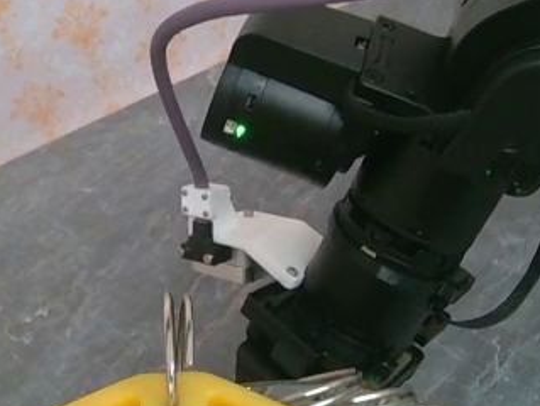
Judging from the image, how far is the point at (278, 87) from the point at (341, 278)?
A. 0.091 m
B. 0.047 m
A
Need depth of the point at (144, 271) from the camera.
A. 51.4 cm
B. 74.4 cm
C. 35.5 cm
A
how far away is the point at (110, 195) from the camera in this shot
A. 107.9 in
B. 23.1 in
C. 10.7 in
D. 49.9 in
B
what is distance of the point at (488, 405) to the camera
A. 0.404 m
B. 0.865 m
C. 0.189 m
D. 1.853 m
A
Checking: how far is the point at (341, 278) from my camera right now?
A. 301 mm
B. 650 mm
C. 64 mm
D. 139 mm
A
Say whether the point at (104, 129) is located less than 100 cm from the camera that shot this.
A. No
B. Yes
B
